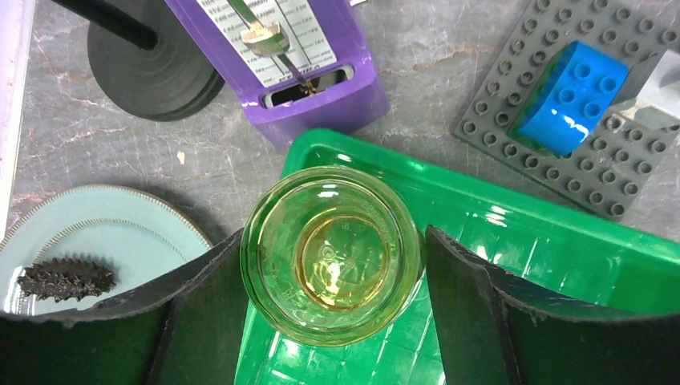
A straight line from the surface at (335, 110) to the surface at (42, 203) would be 24.7cm long.
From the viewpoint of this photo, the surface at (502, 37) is 24.6cm away.
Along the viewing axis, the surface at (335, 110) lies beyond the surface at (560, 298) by 13.1cm.
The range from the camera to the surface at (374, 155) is 19.8cm.
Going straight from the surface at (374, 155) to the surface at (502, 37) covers 14.0cm.
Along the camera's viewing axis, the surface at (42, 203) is 26.9cm out.
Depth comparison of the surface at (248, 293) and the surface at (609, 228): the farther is the surface at (609, 228).
